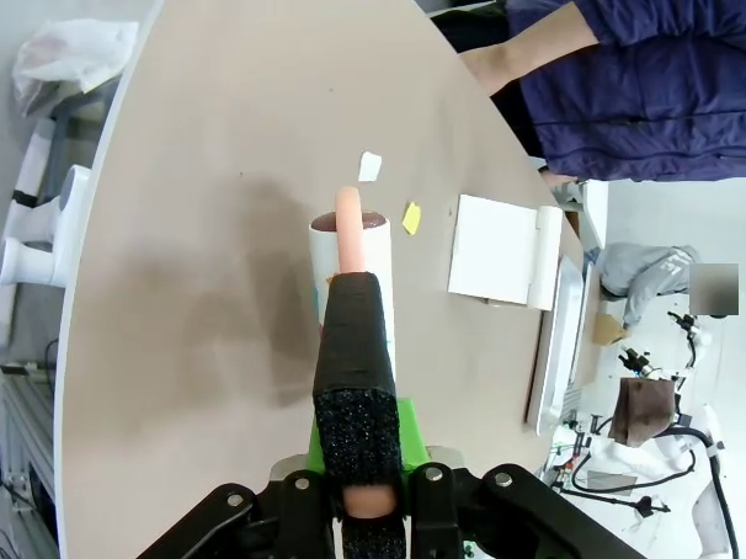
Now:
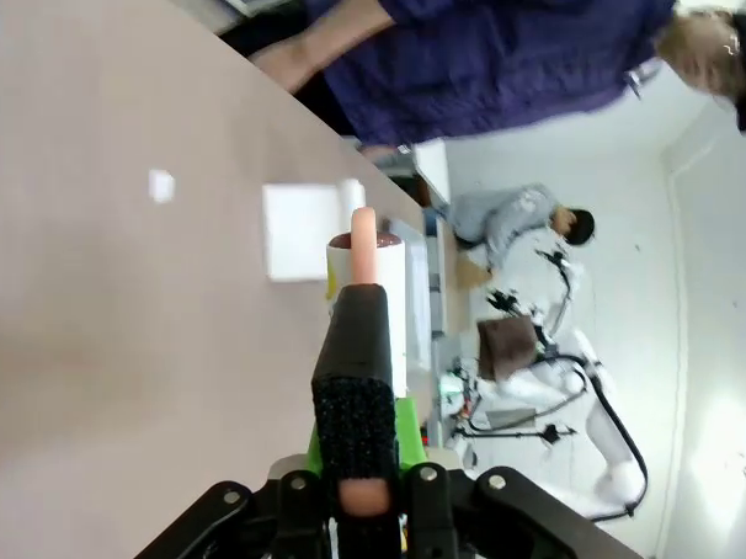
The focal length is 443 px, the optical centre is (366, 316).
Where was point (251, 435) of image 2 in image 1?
hidden
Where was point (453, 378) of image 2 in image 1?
[568, 430]
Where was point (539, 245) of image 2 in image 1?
[675, 309]
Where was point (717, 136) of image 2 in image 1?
out of view
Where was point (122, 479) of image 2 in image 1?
[253, 478]
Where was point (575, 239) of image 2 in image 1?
[714, 309]
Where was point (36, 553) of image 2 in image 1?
[129, 542]
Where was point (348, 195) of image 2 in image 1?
[545, 223]
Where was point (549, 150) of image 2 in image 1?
[704, 212]
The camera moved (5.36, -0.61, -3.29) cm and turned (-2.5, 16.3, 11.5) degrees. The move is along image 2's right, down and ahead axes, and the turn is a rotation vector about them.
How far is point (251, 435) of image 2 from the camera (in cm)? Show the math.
Same point in image 1: hidden, so can't triangulate
Depth by eye ≈ 43.4 cm
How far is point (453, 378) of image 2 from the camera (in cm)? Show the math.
Same point in image 1: (568, 430)
Lens distortion: too large to triangulate
Depth by eye ≈ 234.1 cm
